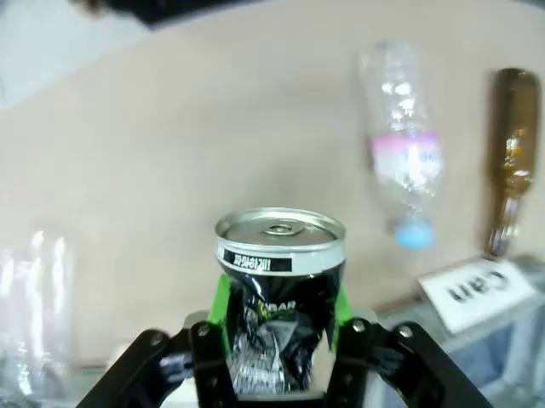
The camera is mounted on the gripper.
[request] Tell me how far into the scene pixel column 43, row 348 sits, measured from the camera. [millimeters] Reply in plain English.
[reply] The range from the camera to pixel column 43, row 348 is 298 mm.
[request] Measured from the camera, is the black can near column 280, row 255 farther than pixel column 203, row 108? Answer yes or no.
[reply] No.
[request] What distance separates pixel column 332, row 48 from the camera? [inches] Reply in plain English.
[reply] From where the picture was taken, pixel column 332, row 48 is about 9.6 in away.
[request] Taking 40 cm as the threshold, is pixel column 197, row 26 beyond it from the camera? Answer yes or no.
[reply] No.
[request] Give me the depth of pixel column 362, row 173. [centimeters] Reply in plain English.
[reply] Along the camera's viewing axis, pixel column 362, row 173 is 26.4 cm out.
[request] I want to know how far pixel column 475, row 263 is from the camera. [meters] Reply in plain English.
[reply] From the viewpoint of this photo, pixel column 475, row 263 is 0.274 m away.
